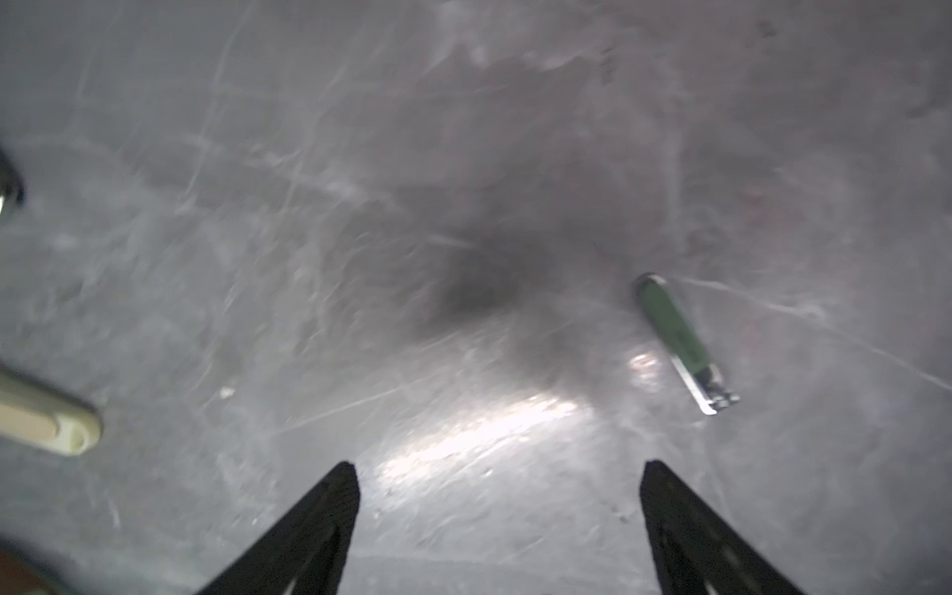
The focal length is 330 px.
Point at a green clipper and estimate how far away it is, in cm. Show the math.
Position in the image: (680, 342)
Opposite edges: (639, 276), (723, 409)
Size in the image = sqrt((723 - 639)^2 + (409 - 276)^2) = 157 px
Real size ≈ 6.4 cm
Depth = focal length * real size / size in the image = 330 * 6.4 / 157 = 13.5 cm
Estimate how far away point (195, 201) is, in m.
0.143
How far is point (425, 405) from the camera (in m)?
0.150
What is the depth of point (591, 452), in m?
0.148
